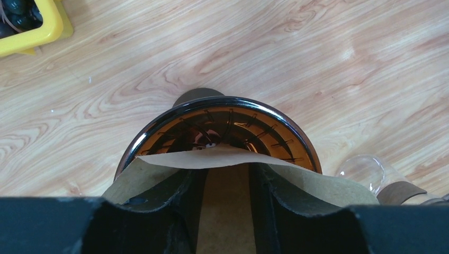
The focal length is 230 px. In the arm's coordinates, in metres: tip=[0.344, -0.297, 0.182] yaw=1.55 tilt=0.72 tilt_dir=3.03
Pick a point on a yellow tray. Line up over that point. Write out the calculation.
Yellow tray: pixel (55, 30)
Going straight down, the gripper lands at: (217, 120)
Gap right in the image: about -0.159 m
Gap up in the image: about 0.097 m
Image right, in the arm's axes = (cos(yaw), sin(yaw)) = (cos(1.55), sin(1.55)) = (0.021, 1.000)
Image up, in the arm's axes = (-sin(yaw), cos(yaw)) = (-1.000, 0.021)
Move = gap right * image right + gap up * image up = -0.159 * (0.021, 1.000) + 0.097 * (-1.000, 0.021) = (-0.100, -0.157) m
New position = tip + move = (0.344, -0.297) + (-0.100, -0.157) = (0.244, -0.454) m
Length of the move = sqrt((-0.100)^2 + (-0.157)^2) = 0.186 m
Lined up before moving (within 0.02 m)? 0.186 >= 0.02, so no
